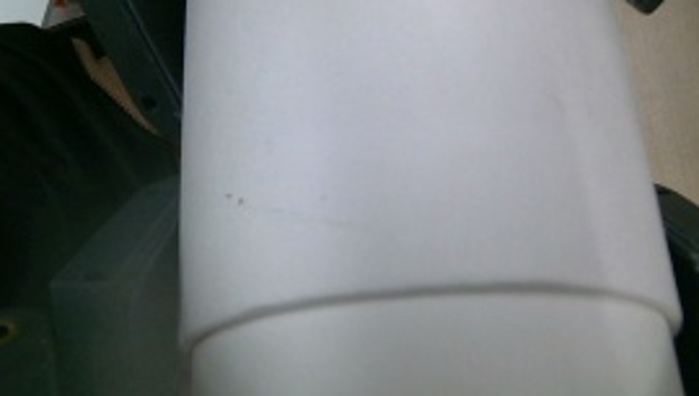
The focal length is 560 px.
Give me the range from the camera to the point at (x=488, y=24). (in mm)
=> 61 millimeters
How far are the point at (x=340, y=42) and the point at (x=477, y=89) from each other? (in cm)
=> 1.6 centimeters
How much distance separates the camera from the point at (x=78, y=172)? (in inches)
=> 10.5 inches
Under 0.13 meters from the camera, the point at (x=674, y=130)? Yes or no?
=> no
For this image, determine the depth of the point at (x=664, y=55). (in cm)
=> 17.6 centimeters
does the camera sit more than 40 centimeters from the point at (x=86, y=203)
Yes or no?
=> no
